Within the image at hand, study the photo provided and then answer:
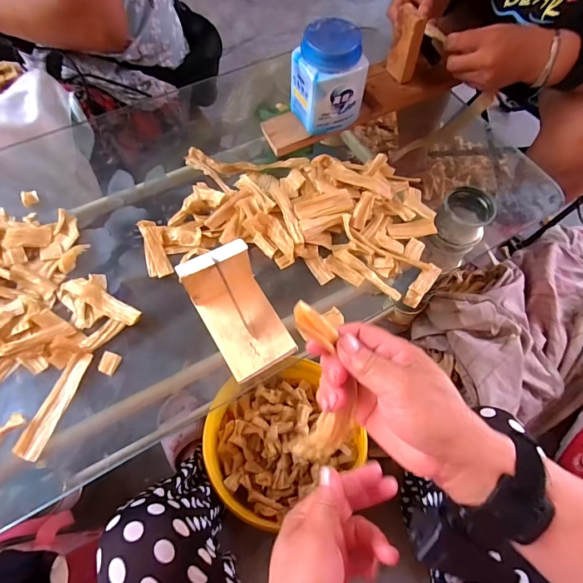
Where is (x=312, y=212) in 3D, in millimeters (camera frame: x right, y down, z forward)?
(27, -103, 500)

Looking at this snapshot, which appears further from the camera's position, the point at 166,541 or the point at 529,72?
the point at 529,72

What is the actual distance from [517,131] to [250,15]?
1075 mm

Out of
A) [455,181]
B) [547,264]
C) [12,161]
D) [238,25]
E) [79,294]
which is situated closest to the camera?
[79,294]

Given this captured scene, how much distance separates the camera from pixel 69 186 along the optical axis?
2.169ft

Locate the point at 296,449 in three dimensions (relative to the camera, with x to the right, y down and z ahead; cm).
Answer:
(0.5, 18.2, 44.0)

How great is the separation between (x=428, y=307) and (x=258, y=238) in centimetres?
47.1

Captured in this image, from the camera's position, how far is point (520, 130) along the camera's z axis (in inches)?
47.47

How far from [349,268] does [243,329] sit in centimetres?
15.4

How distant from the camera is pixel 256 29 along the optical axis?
1507 millimetres

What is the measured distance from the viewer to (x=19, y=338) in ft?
1.415

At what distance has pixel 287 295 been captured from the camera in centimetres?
88.7

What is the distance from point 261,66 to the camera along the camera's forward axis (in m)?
0.734

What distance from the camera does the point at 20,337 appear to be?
1.413 ft

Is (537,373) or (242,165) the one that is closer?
(242,165)

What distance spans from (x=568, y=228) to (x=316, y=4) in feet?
4.070

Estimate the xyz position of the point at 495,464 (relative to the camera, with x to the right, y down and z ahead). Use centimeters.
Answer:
(12.9, 11.0, 24.1)

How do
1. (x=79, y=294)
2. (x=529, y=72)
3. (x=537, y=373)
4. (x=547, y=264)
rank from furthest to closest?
(x=547, y=264)
(x=537, y=373)
(x=529, y=72)
(x=79, y=294)

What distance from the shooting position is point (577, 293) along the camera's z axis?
0.874 meters

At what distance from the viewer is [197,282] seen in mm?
415

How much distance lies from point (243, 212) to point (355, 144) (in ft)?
1.109

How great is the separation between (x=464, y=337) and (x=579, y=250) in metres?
0.535

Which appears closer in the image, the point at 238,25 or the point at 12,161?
the point at 12,161
